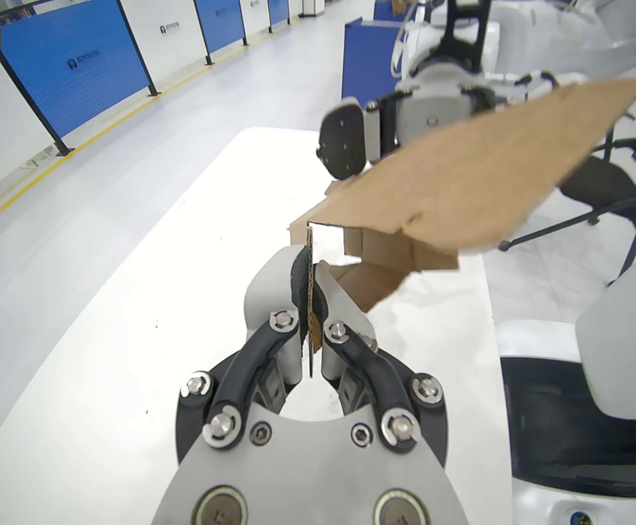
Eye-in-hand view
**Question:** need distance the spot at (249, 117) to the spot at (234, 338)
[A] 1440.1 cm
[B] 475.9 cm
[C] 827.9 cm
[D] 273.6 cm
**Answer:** [D] 273.6 cm

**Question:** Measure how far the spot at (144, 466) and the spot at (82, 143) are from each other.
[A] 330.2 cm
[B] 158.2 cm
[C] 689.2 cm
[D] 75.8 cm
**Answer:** [A] 330.2 cm

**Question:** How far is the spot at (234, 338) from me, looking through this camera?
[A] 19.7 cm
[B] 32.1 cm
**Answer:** [B] 32.1 cm

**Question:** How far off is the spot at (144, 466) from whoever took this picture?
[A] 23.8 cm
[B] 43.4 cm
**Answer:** [A] 23.8 cm

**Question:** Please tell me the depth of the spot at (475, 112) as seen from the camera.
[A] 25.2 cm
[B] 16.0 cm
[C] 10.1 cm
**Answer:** [B] 16.0 cm

